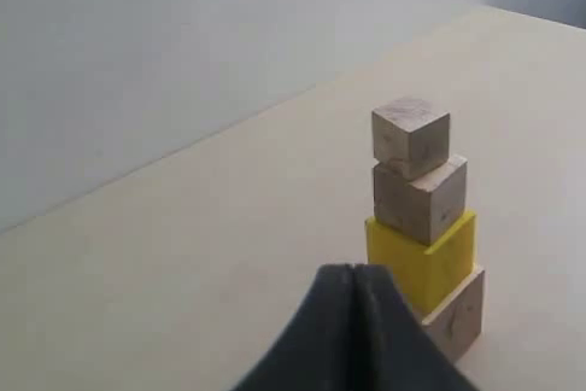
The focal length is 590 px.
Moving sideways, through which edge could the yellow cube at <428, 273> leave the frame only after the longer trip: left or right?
Left
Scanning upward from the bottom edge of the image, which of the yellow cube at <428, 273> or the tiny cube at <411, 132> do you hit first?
The yellow cube
